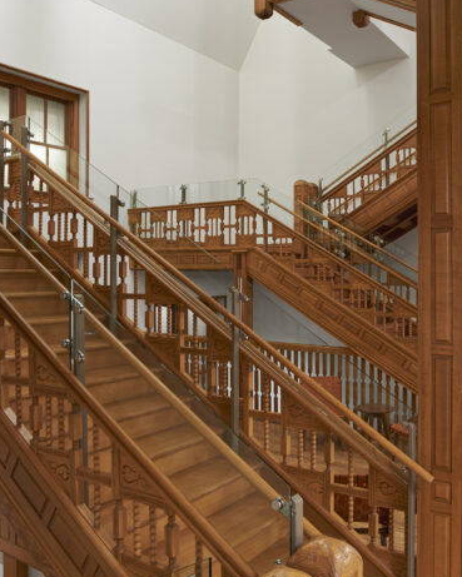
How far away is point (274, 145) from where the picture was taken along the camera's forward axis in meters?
11.6

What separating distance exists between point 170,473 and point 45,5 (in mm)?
7674

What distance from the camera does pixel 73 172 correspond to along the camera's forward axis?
5.48 m

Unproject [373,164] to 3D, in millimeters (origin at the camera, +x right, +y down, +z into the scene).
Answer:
(2229, -1938, 8373)

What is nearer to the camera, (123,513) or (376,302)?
(123,513)

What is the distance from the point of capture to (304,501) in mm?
3534

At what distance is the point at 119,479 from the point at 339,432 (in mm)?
1230

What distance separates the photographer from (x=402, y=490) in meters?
3.06

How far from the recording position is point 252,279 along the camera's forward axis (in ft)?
24.3

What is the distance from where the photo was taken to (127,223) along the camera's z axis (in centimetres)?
520

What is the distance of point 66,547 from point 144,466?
86 cm

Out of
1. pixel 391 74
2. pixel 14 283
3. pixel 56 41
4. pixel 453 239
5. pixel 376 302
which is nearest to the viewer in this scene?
pixel 453 239

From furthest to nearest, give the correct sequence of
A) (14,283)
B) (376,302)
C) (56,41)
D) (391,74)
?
1. (391,74)
2. (56,41)
3. (376,302)
4. (14,283)

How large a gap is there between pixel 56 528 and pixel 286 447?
140cm

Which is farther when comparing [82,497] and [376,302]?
[376,302]

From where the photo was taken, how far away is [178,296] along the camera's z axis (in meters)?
4.28

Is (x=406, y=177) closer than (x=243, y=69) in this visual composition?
Yes

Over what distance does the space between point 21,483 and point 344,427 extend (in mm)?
1917

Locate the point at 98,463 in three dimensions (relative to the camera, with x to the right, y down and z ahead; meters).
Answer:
(-0.70, 0.92, 3.10)

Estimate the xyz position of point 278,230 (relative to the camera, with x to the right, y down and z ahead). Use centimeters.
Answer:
(66, -80, 751)

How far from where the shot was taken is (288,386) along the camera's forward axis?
3427mm

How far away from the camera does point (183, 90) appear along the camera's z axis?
1057cm

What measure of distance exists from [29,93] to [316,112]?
18.0 ft
